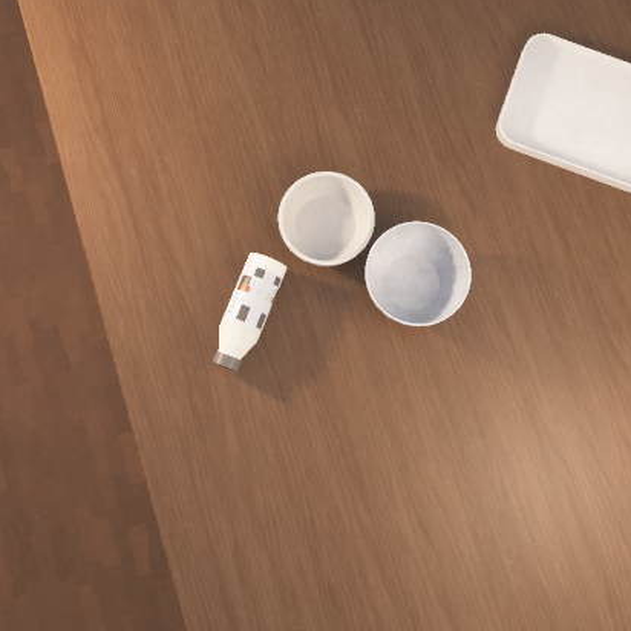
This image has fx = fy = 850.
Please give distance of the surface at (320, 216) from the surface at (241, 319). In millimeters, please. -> approximately 160 millimeters
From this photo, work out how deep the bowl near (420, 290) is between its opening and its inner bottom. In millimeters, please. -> approximately 57 millimeters
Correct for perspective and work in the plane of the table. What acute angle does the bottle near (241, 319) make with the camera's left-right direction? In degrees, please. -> approximately 69 degrees
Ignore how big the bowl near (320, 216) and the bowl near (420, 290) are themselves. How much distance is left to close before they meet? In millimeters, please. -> approximately 10 millimeters
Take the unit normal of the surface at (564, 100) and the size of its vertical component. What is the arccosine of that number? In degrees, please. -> approximately 0 degrees
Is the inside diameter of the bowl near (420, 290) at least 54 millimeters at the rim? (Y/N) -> Y
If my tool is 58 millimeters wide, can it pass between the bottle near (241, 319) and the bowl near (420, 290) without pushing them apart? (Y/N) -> Y
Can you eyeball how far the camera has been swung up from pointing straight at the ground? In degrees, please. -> approximately 8 degrees
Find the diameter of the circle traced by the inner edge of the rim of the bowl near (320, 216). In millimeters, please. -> approximately 101 millimeters
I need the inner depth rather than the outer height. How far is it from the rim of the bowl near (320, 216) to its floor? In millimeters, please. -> approximately 34 millimeters
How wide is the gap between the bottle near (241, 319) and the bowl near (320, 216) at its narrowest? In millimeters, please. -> approximately 17 millimeters
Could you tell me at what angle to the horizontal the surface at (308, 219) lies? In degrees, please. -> approximately 0 degrees
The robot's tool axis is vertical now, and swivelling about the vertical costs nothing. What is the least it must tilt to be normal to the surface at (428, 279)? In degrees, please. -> approximately 0 degrees
